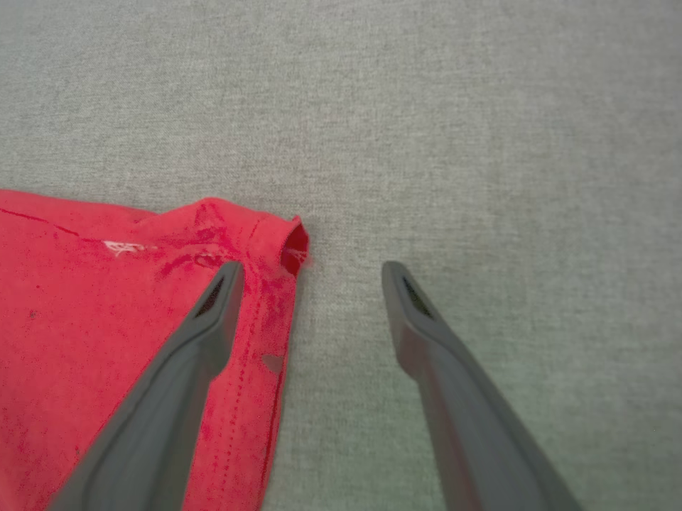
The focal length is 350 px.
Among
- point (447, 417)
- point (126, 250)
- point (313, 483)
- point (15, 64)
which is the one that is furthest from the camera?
point (15, 64)

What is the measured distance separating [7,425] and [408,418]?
15.7 centimetres

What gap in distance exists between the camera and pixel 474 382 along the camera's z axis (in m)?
0.071

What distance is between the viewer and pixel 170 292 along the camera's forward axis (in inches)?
5.25

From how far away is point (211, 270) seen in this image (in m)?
0.133

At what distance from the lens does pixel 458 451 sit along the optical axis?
6.3cm

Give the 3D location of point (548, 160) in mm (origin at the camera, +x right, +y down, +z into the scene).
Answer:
(79, -37, 140)

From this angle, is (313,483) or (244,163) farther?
(244,163)

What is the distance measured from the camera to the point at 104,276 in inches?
5.40

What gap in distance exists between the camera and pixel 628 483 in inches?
4.42

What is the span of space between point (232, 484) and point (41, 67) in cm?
24.8

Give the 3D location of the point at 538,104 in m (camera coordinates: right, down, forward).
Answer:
(0.080, -0.062, 0.147)

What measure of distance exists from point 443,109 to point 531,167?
0.042 meters

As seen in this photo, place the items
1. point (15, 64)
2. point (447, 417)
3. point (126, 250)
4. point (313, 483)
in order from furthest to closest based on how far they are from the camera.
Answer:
1. point (15, 64)
2. point (126, 250)
3. point (313, 483)
4. point (447, 417)

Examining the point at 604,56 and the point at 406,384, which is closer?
the point at 406,384

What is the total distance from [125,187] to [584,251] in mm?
189

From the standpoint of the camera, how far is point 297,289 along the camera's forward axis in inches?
5.19

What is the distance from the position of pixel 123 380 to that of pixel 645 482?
182 millimetres

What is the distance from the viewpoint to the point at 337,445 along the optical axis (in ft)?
0.389

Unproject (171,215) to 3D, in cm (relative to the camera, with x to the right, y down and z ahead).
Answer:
(-6.9, -1.6, 13.5)

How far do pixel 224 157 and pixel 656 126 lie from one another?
0.576 feet

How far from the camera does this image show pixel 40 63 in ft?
0.609

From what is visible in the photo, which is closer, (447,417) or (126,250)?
(447,417)
